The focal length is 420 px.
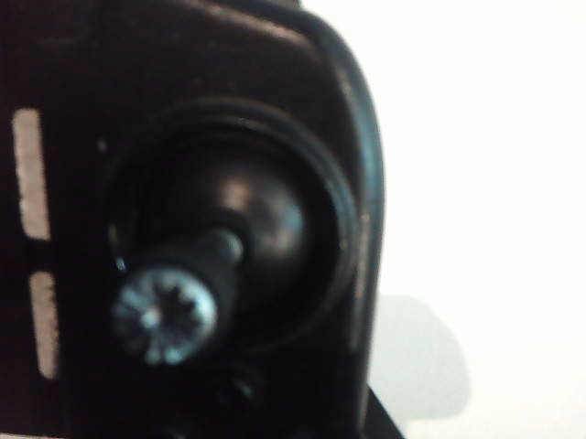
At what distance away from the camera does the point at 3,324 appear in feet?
0.240
